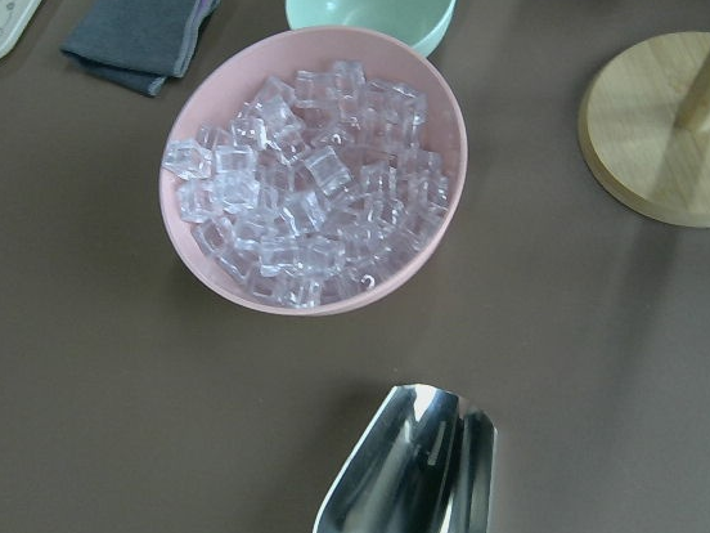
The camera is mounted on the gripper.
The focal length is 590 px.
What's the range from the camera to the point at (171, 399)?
Looks like 16.9 in.
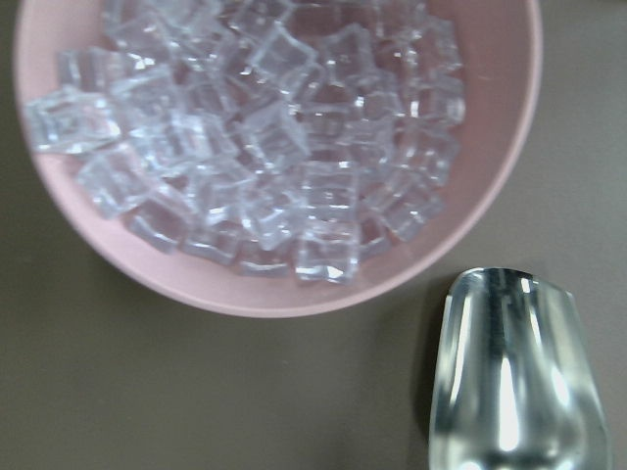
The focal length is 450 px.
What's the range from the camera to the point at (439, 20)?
Looks like 8.3 in.
